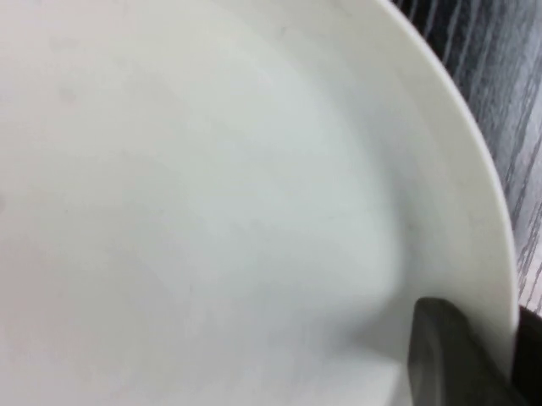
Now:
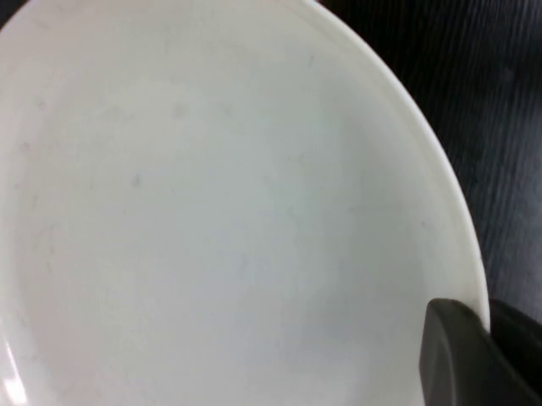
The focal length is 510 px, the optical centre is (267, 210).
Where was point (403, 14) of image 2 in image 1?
out of view
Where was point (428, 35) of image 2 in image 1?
out of view
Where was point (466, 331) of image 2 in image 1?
on the gripper
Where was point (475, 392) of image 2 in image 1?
on the gripper
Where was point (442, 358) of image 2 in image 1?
on the gripper
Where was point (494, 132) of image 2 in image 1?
out of view
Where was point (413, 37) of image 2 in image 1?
out of view
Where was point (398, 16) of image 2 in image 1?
out of view
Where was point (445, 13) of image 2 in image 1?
out of view
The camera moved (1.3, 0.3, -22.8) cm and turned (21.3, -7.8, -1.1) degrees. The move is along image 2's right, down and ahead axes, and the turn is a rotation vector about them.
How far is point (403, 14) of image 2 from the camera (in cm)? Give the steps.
Match in image 1: out of view, so can't triangulate
Depth ≈ 35.0 cm
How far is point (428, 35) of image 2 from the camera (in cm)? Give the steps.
Match in image 1: out of view, so can't triangulate
Depth ≈ 34.6 cm
